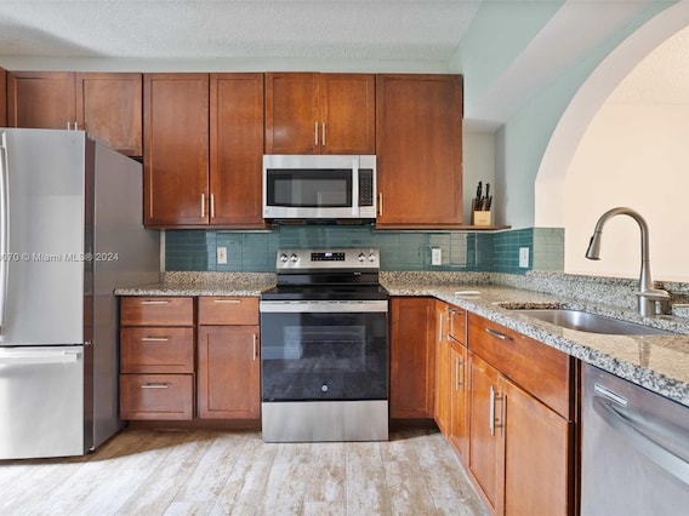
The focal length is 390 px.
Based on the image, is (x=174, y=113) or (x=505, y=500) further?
(x=174, y=113)

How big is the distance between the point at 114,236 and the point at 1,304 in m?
0.61

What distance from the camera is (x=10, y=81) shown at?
8.41 feet

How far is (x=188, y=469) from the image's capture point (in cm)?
199

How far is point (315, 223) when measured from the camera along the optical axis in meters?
2.78

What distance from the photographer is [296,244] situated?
2.87 metres

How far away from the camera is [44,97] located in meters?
2.58

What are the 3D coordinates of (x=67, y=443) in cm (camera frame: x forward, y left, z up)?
(205, 145, -97)

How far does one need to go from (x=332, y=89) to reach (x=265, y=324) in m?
1.59

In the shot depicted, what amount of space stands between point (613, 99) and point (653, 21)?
222 centimetres

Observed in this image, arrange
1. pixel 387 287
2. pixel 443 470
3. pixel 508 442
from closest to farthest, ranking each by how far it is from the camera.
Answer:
pixel 508 442, pixel 443 470, pixel 387 287

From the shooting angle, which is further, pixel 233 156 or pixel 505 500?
pixel 233 156

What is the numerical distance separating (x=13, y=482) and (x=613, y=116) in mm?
4724

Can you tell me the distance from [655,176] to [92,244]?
4233 millimetres

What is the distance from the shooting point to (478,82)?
2286 mm

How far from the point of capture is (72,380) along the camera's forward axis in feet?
6.75

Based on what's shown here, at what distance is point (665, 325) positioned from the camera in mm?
1159

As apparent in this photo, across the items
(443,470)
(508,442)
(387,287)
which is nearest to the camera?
(508,442)

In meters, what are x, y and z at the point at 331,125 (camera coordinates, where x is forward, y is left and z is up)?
(2.58, 0.08, 0.89)

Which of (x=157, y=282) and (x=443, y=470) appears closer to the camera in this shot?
(x=443, y=470)

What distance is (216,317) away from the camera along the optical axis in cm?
234

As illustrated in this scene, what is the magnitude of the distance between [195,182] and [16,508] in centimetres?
188

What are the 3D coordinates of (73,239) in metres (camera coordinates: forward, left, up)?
(2.05, 1.42, 0.10)
